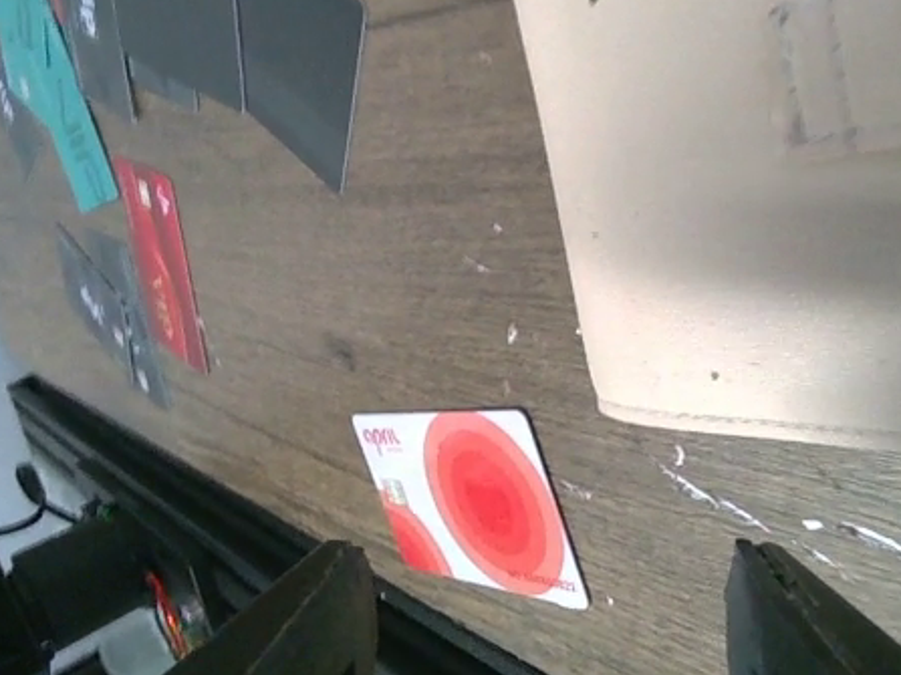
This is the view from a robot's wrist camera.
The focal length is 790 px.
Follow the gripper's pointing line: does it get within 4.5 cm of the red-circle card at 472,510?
No
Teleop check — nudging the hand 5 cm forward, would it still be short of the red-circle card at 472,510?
Yes
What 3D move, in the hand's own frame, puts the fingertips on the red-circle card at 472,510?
Left: 2.1 cm; down: 7.4 cm; forward: 10.2 cm
